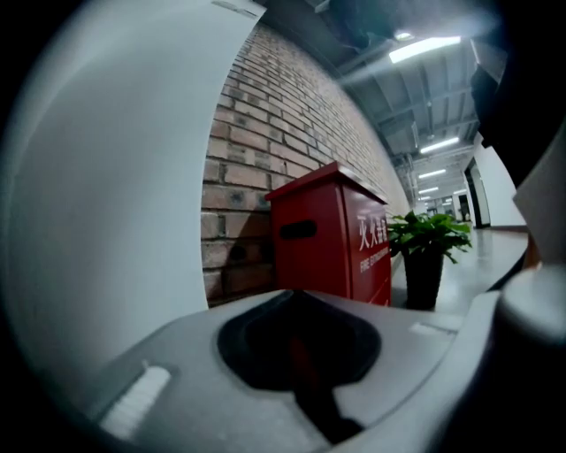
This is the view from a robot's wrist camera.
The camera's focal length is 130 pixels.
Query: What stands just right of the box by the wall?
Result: A potted plant
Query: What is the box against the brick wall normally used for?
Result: Storing fire extinguishers
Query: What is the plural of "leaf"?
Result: Leaves
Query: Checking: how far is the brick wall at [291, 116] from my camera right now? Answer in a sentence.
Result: Relative to the camera, the brick wall at [291, 116] sits at a depth of 456 mm.
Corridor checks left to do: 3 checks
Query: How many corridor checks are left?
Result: There are 3 checks left to do.
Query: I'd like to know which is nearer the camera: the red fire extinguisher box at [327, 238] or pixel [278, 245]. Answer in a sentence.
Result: Between the red fire extinguisher box at [327, 238] and pixel [278, 245], the one that comes first in depth is the red fire extinguisher box at [327, 238].
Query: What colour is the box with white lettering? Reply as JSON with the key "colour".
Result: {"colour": "red"}
